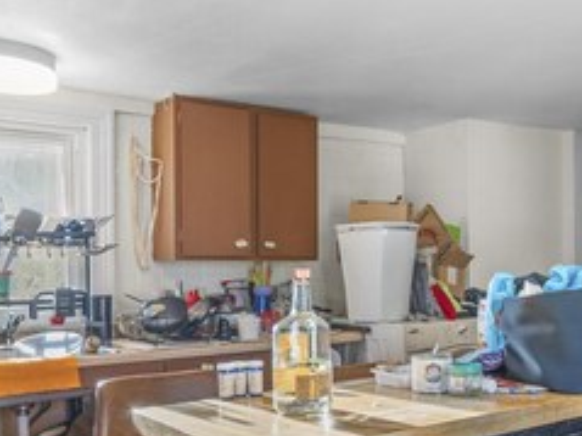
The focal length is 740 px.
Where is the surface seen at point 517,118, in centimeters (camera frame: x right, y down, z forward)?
(141, -63, 451)

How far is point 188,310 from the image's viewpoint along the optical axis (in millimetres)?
3941

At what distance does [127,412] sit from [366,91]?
7.34ft

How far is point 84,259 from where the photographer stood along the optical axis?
3981 millimetres

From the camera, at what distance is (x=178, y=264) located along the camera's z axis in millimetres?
4266

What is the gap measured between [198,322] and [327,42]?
61.0 inches

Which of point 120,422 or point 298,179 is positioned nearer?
point 120,422

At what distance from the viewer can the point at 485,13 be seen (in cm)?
267

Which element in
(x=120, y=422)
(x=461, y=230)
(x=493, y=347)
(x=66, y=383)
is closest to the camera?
(x=493, y=347)

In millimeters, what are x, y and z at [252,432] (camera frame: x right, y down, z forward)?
(-64, 391, 1375)

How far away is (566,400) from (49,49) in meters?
2.66

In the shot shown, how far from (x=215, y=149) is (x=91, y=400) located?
54.4 inches

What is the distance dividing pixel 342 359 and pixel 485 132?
1668mm

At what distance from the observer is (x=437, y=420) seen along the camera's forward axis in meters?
1.39

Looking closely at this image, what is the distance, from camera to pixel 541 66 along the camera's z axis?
10.9ft

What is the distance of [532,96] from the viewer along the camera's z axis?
12.8 feet

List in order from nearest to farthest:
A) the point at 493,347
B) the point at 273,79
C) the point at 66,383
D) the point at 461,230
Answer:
1. the point at 493,347
2. the point at 66,383
3. the point at 273,79
4. the point at 461,230

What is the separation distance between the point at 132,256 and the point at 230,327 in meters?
0.68

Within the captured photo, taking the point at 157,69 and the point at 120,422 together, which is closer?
the point at 120,422

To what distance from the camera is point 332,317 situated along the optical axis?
4634 mm

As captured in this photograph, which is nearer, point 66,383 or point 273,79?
point 66,383

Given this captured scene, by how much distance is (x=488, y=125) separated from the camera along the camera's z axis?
15.1ft

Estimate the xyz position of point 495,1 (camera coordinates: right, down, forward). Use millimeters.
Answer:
(710, -747, 2547)
